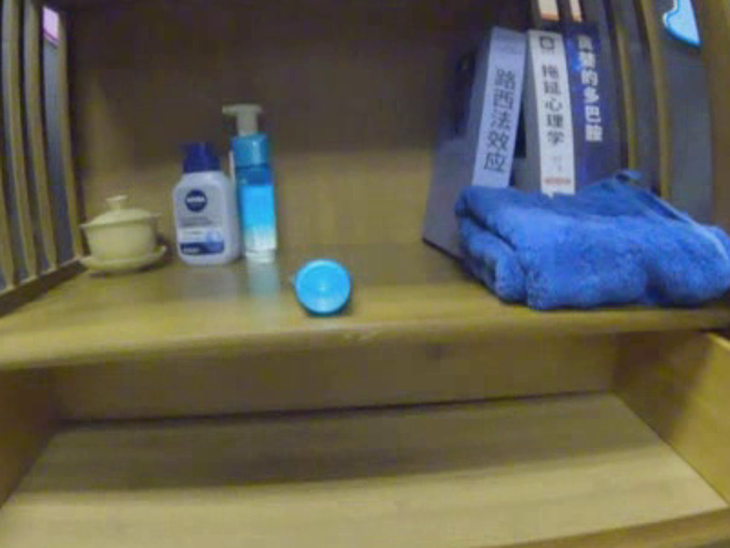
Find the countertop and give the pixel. 164,330
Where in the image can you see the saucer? 126,264
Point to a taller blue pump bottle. 252,184
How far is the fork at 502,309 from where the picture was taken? fork not visible
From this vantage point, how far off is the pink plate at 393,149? pink plate not found
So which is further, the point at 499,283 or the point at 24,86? the point at 24,86
